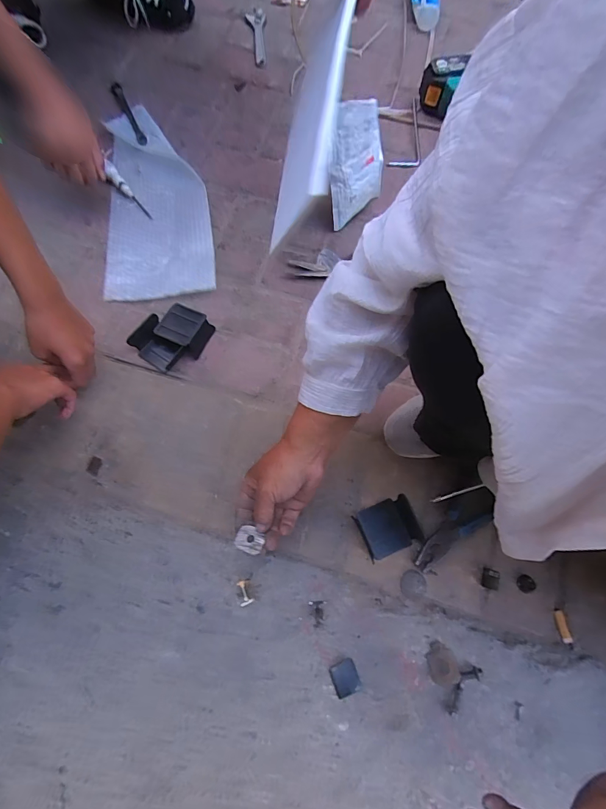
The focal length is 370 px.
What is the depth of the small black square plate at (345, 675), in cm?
47.3
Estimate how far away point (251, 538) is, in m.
0.439
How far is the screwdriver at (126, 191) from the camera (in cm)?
72.3
